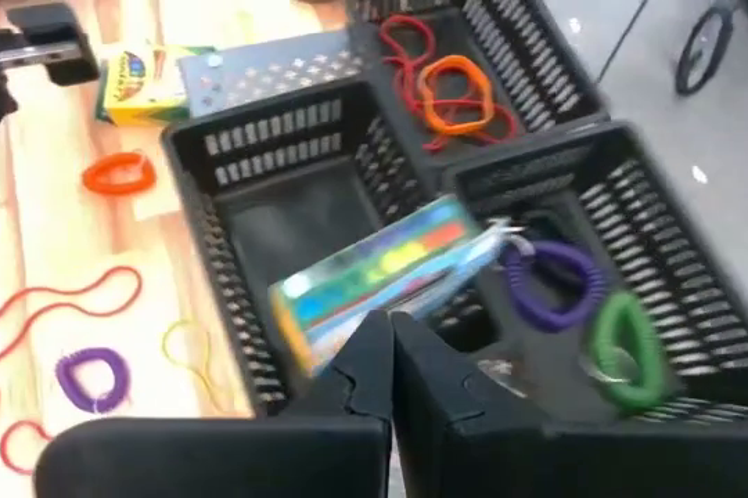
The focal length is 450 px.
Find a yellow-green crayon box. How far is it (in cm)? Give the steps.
Pixel: (141, 89)
Opposite edges: (152, 125), (155, 46)
Span in the image = √((155 − 152)² + (125 − 46)²) = 79 px
Actual span ≈ 7.8 cm
Depth = focal length × actual span ÷ span in the image = 450 × 7.8 ÷ 79 = 44.4 cm
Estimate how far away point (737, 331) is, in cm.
21.2
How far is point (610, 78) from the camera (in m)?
1.609
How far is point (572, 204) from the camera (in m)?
0.275
